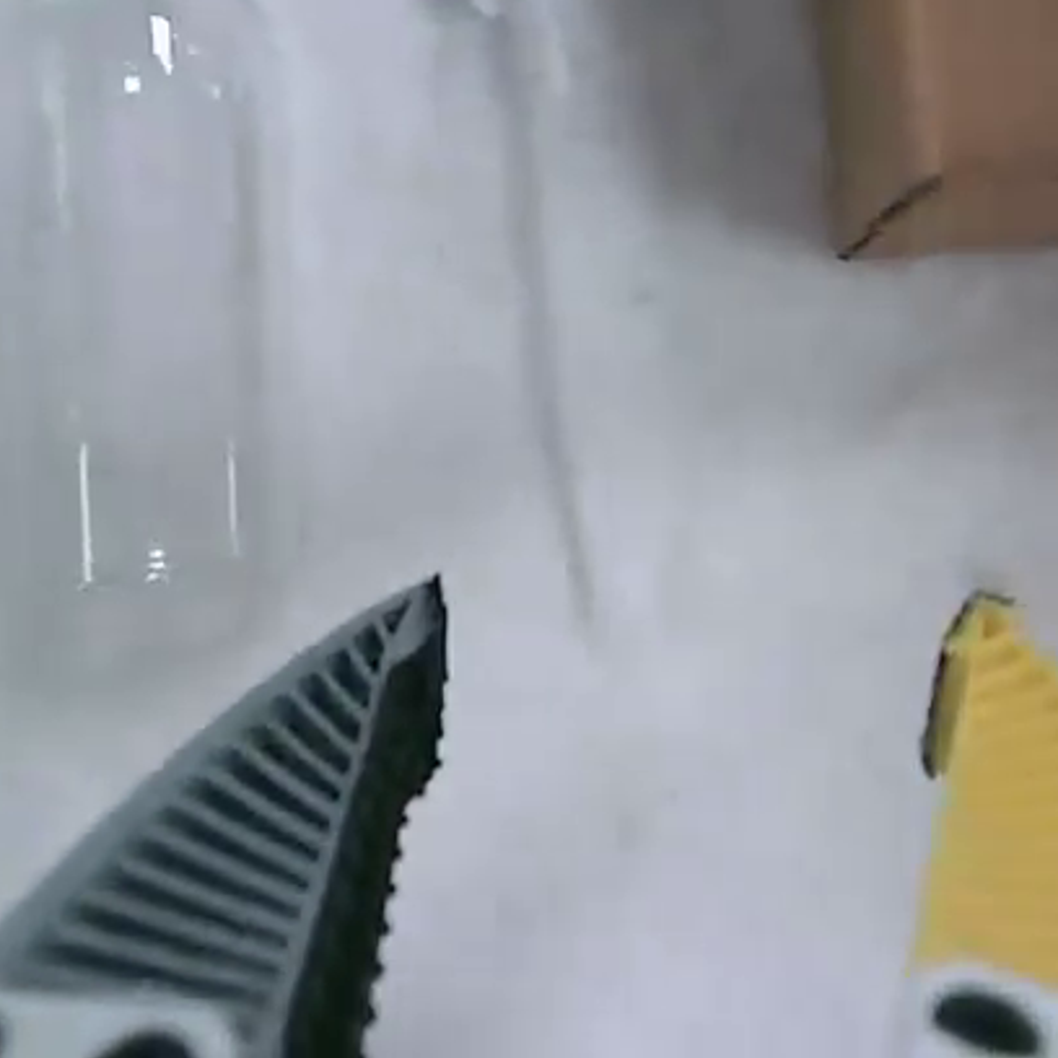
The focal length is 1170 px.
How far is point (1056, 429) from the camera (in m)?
0.185
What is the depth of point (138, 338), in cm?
19.9
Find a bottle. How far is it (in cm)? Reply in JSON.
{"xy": [130, 307], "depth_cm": 19.9}
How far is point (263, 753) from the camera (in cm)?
10.1
